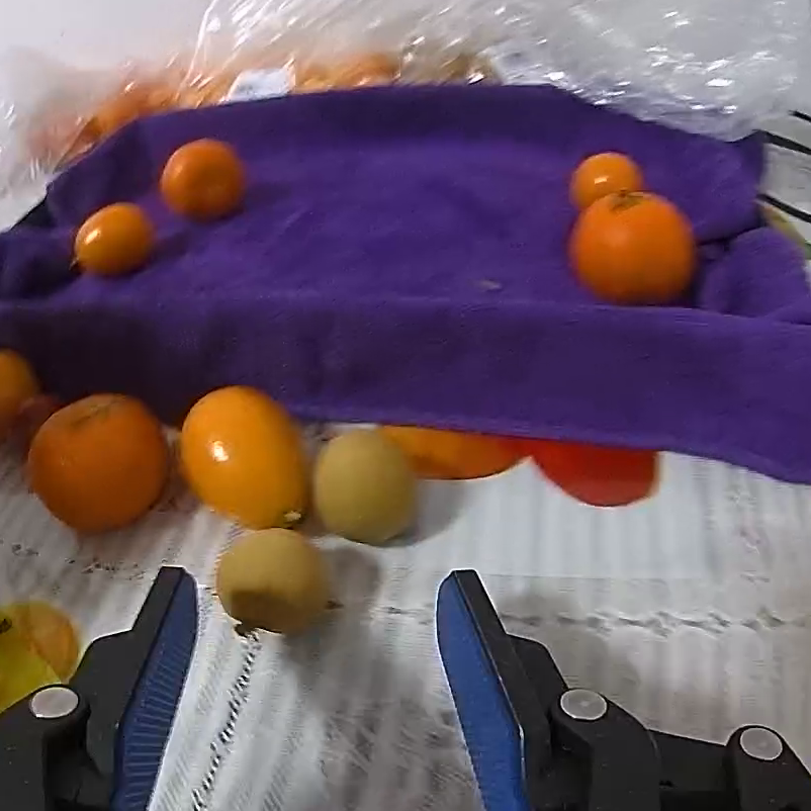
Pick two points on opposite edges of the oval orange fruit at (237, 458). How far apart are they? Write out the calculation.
Physical size ~ 3.5 cm
Edge pixels: (177, 458), (309, 458)
Apparent size = 309 - 177 = 132 px
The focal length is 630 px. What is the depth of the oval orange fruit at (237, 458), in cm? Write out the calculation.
Depth = focal length * physical size / apparent size = 630 * 3.5 / 132 = 16.7 cm
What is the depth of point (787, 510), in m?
0.134
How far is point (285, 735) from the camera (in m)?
0.126
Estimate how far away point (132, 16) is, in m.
0.462
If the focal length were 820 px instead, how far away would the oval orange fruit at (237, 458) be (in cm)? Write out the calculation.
Depth = focal length * physical size / apparent size = 820 * 3.5 / 132 = 21.7 cm
